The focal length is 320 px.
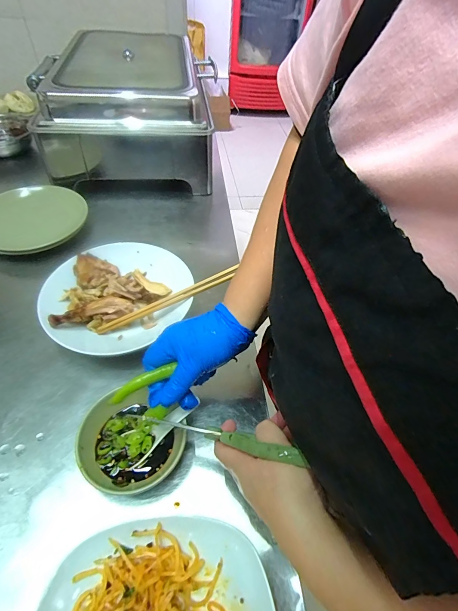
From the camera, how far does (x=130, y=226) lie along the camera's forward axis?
663 mm

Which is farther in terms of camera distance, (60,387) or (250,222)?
(250,222)

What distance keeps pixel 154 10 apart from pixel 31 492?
1789 mm

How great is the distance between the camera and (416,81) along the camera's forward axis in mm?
131

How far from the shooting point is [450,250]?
5.21 inches

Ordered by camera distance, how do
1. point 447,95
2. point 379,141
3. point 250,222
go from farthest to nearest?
point 250,222 > point 379,141 > point 447,95

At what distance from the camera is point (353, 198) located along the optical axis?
15.2 cm

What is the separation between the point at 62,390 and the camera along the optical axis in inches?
17.35

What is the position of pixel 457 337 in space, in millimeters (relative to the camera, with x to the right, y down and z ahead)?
(84, 12, 118)

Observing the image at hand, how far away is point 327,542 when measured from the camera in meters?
0.22

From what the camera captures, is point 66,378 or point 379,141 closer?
point 379,141

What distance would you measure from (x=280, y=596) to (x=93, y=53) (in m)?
1.04

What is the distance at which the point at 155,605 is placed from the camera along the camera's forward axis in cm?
28.5

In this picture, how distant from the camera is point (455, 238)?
0.429 feet

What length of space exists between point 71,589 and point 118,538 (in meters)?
0.05

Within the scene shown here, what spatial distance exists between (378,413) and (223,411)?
1.031ft

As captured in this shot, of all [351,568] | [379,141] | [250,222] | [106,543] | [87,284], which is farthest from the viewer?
[250,222]

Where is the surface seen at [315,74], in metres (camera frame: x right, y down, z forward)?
(0.069, -0.184, 0.255)

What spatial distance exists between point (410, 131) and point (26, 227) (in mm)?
646

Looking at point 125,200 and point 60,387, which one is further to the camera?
point 125,200

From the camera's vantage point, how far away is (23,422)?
412 mm

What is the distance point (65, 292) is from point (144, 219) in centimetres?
26.3

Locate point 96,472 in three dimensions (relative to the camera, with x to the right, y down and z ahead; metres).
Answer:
(-0.139, 0.176, 0.347)
